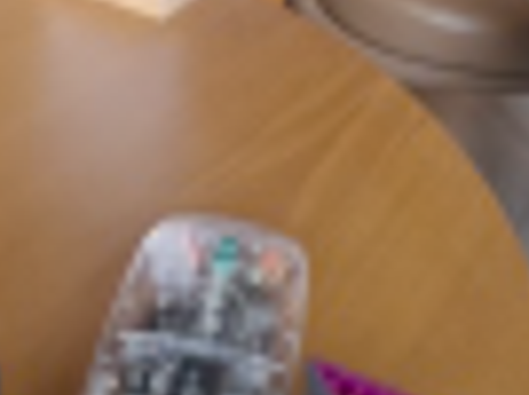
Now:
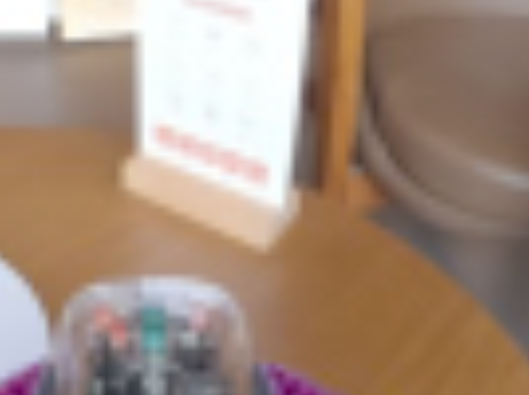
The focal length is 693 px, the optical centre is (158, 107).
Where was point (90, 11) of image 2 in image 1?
out of view
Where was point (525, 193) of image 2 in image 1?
[456, 34]
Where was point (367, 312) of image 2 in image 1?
[263, 70]
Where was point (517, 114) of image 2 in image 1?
out of view
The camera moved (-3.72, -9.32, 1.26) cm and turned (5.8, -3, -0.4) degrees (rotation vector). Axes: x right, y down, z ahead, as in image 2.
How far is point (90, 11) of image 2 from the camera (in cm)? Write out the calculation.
In image 1: out of view, so can't triangulate
Estimated depth ≈ 88.6 cm
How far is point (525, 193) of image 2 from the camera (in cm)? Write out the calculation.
In image 1: (456, 34)
Lens distortion: too large to triangulate
Estimated depth ≈ 62.6 cm
